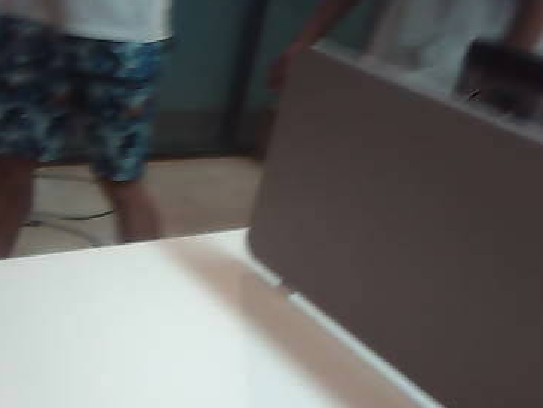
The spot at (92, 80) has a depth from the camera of 1676 millimeters.
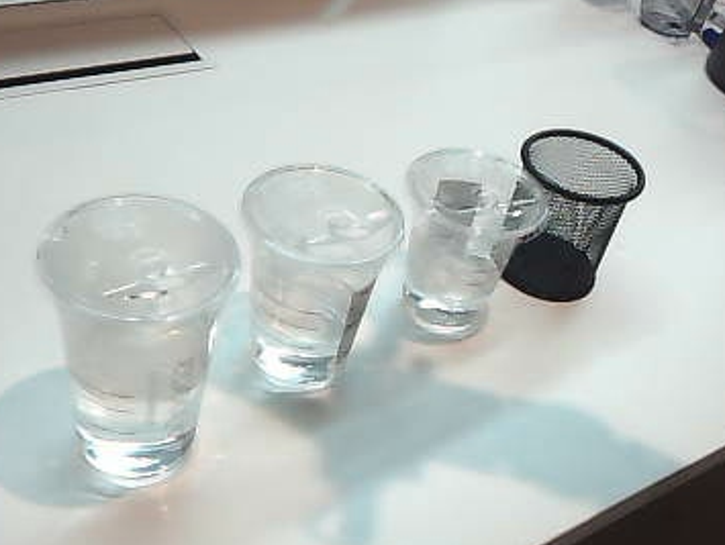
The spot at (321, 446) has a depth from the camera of 563 millimeters.
